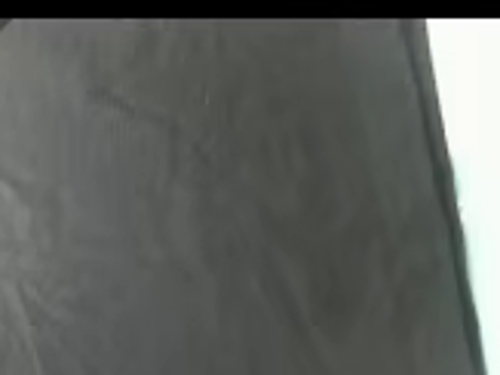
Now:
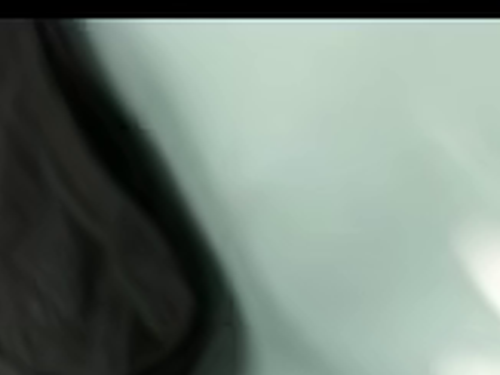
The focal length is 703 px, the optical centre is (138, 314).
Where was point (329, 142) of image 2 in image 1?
out of view
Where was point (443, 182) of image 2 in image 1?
out of view
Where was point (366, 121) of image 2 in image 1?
out of view
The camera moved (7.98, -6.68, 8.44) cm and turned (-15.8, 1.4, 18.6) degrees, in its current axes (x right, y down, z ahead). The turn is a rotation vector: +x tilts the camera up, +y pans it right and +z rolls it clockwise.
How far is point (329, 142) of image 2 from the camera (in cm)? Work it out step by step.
Same point in image 1: out of view, so can't triangulate
Depth by eye ~ 11.3 cm
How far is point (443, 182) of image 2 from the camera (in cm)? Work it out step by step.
Same point in image 1: out of view, so can't triangulate
Depth by eye ~ 10.4 cm
